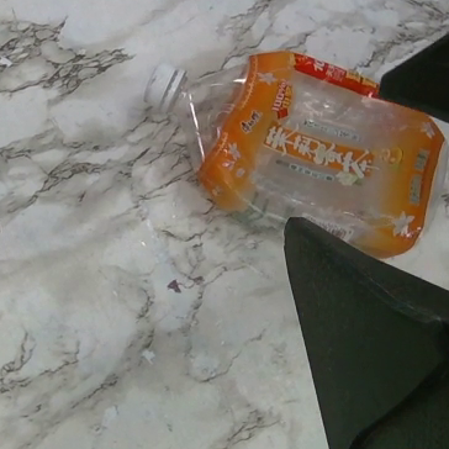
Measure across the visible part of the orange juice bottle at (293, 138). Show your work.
Real span ~ 11.2 cm
Edge pixels: (269, 218), (317, 61)
Apparent span = sqrt((317 - 269)**2 + (218 - 61)**2) = 164 px
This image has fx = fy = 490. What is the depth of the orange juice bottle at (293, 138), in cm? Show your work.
Depth = focal length * real span / apparent span = 490 * 11.2 / 164 = 33.5 cm
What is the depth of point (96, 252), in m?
0.32
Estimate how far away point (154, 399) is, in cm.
29.7
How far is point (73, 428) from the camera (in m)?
0.28
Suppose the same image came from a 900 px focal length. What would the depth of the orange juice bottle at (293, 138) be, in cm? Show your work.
Depth = focal length * real span / apparent span = 900 * 11.2 / 164 = 61.5 cm
